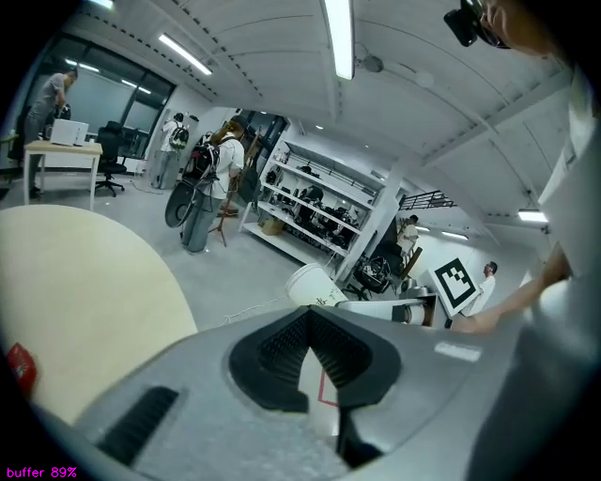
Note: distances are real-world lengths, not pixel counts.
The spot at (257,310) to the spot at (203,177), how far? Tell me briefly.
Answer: Somewhere around 1.28 meters.
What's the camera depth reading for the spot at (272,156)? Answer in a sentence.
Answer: The depth is 2.20 meters.
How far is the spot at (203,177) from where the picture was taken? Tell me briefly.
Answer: 1.04 meters or so.
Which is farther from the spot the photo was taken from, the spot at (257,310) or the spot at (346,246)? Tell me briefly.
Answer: the spot at (346,246)
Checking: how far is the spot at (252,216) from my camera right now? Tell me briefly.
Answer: Estimated at 3.21 meters.
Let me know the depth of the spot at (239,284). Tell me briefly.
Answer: About 1.34 meters.
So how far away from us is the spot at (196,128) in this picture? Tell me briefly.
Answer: Around 2.92 meters.
